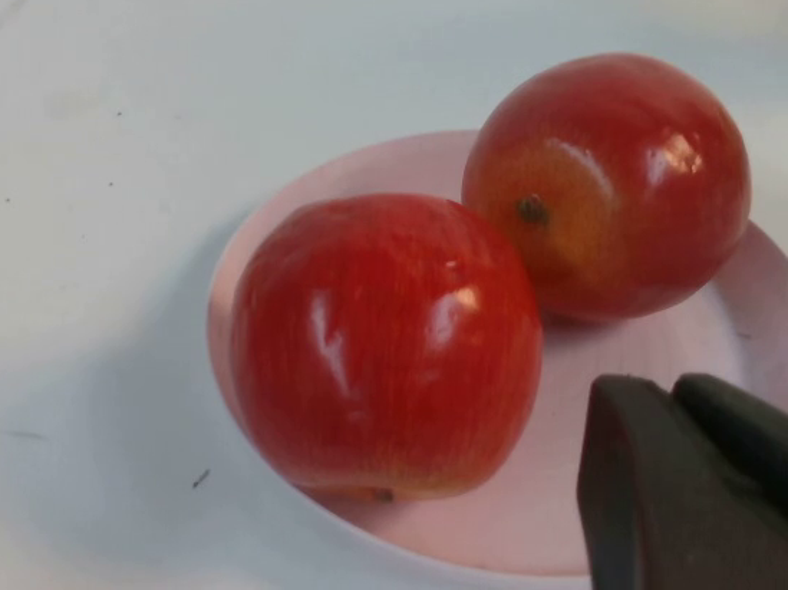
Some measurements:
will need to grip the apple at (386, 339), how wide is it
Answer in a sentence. The real width of the apple at (386, 339) is roughly 7.5 centimetres.
